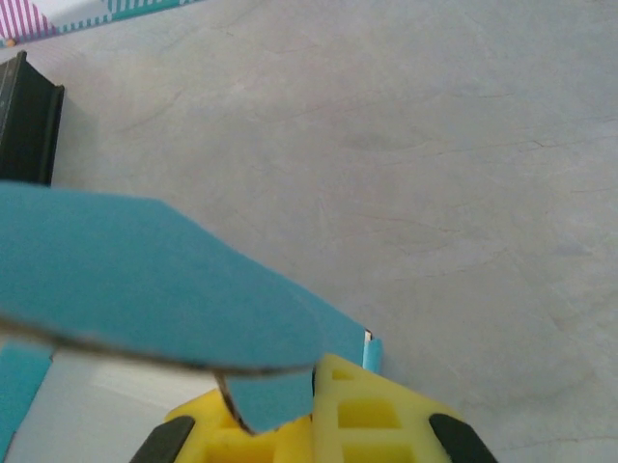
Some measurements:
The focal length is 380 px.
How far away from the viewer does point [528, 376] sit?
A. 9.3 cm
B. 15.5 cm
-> B.
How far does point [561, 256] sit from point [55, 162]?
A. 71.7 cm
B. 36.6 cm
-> B.
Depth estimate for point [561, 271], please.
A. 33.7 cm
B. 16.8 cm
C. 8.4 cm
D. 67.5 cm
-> B.
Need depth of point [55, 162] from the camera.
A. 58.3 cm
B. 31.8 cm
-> B.
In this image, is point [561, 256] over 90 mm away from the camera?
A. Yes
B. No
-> A.
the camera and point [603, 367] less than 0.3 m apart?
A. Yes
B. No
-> A.
